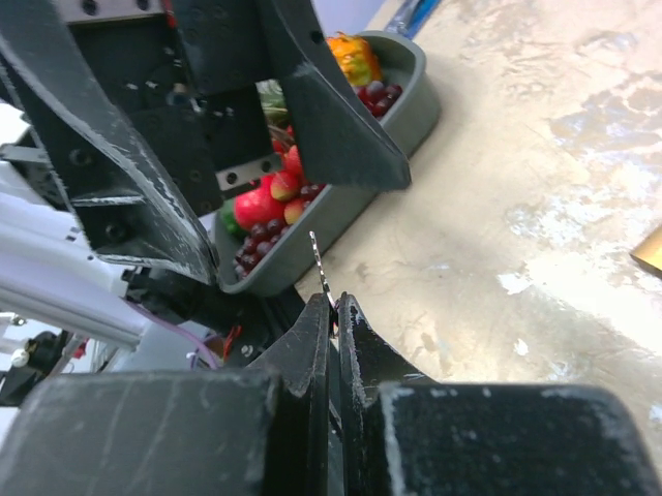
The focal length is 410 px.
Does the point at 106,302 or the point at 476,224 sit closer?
the point at 476,224

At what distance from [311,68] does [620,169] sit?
225 mm

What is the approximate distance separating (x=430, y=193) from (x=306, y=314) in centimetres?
30.0

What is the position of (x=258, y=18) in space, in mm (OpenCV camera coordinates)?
(-37, -107, 182)

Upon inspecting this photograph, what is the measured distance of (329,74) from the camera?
165 millimetres

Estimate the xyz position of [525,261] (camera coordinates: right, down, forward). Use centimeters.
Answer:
(13.2, 0.5, 28.7)

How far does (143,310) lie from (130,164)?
0.396 m

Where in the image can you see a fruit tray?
(419, 98)

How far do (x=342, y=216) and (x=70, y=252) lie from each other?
0.922 ft

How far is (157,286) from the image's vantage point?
0.432 m

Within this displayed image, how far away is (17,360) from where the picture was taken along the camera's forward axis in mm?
1374

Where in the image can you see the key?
(319, 260)

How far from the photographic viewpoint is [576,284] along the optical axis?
25.4 cm

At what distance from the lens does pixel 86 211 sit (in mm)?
153

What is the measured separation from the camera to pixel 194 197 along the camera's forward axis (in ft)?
0.604

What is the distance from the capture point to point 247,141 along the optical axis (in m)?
0.206

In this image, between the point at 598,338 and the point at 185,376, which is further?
the point at 598,338

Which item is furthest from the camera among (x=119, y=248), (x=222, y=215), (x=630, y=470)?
(x=222, y=215)

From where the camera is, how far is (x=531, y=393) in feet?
0.107
